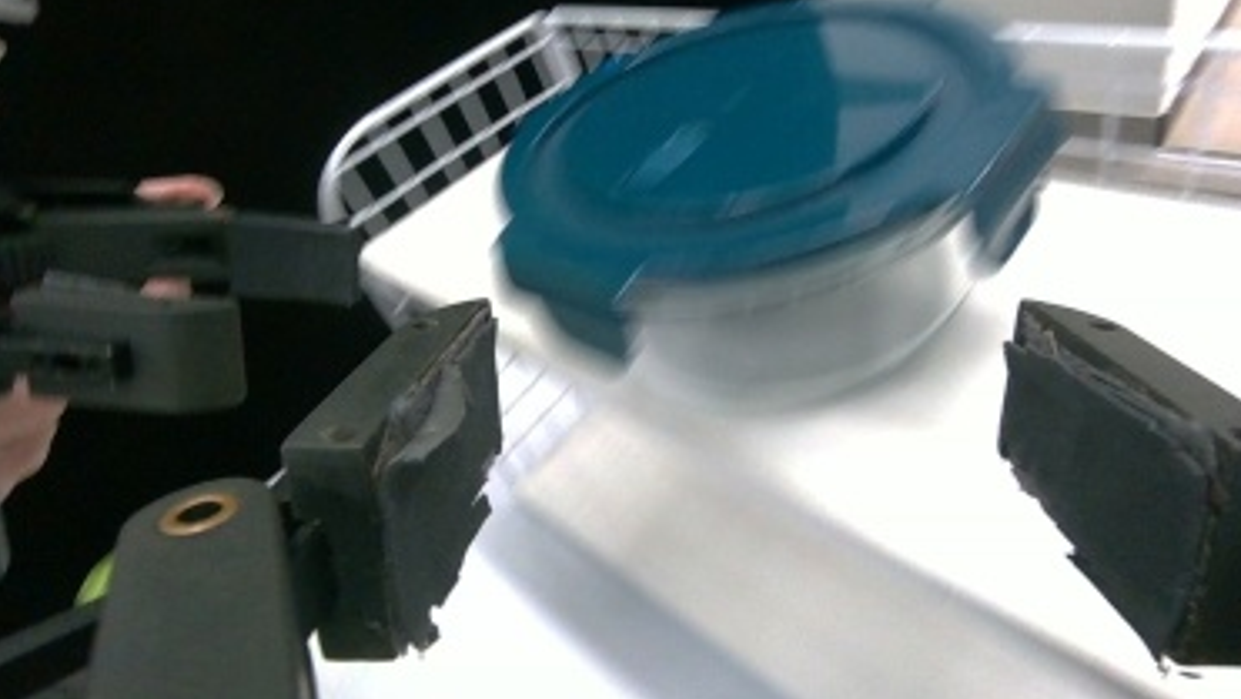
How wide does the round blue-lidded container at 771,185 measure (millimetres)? 129 mm.
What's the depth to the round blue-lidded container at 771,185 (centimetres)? 17.3 cm.
